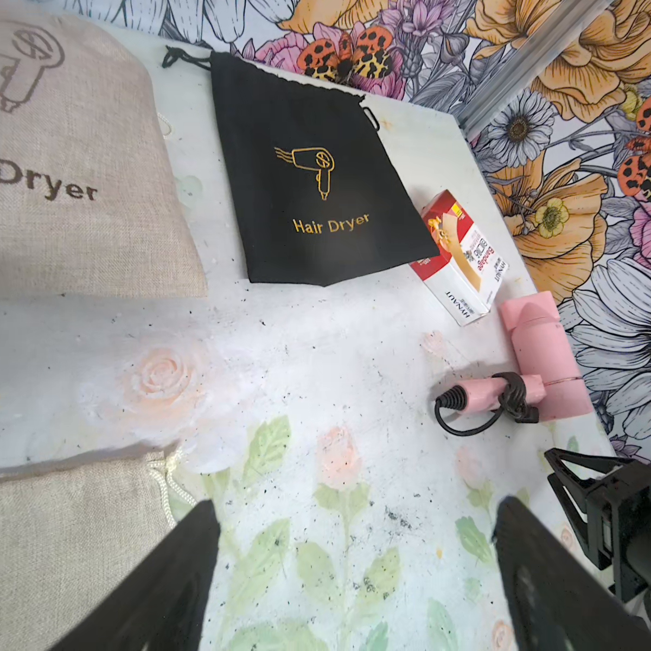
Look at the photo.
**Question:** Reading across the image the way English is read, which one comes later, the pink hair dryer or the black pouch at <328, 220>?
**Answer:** the pink hair dryer

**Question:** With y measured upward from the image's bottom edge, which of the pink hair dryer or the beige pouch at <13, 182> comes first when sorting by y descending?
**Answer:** the beige pouch

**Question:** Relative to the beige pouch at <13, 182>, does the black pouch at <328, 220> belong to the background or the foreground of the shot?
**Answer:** the background

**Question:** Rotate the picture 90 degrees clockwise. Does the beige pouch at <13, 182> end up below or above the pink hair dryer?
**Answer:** above

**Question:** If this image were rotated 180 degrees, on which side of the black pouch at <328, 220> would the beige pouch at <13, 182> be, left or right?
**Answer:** right

